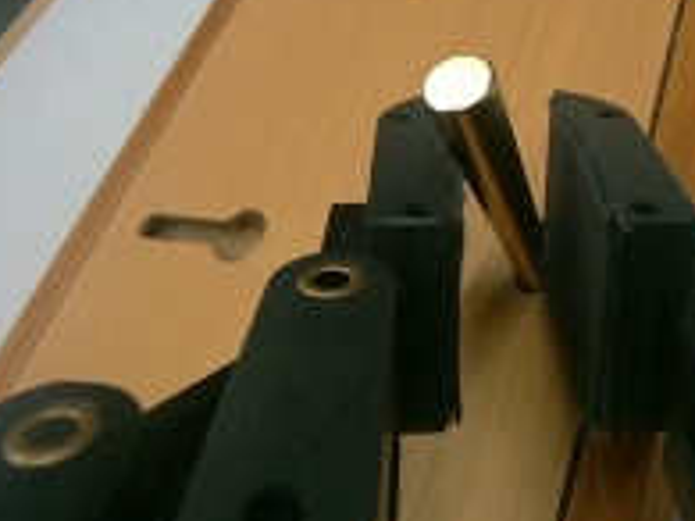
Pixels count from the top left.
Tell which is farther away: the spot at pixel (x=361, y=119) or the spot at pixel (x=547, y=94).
spot at pixel (x=361, y=119)
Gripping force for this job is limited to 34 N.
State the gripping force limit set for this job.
The gripping force limit is 34 N.
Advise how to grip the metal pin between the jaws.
Align with its tilt, then close gently.
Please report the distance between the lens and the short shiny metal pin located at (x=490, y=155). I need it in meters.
0.088
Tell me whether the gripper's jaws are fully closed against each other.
No, they are open.
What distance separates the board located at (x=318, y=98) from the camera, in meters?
0.155
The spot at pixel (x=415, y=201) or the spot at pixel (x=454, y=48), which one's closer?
spot at pixel (x=415, y=201)
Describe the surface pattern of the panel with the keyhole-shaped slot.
Light brown wood grain.
